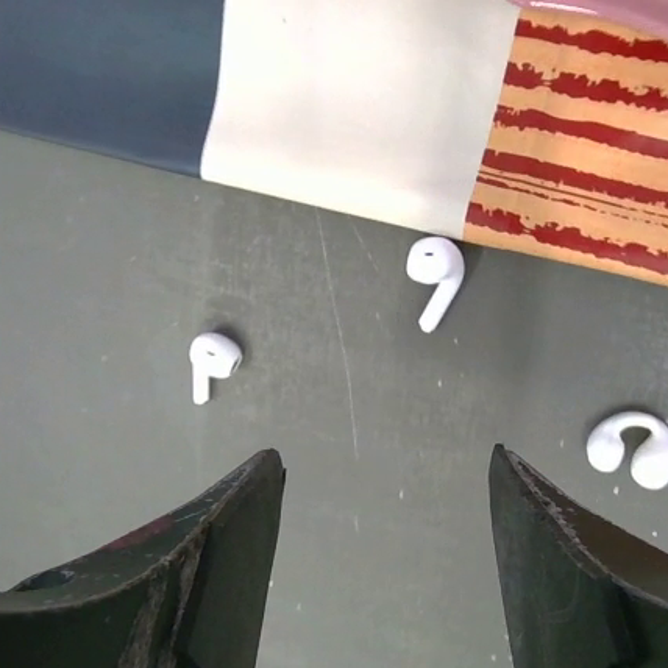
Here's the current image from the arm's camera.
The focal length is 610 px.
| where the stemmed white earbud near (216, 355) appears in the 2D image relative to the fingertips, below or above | above |
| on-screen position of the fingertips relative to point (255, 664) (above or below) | above |
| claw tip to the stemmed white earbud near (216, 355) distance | 10.4 centimetres |
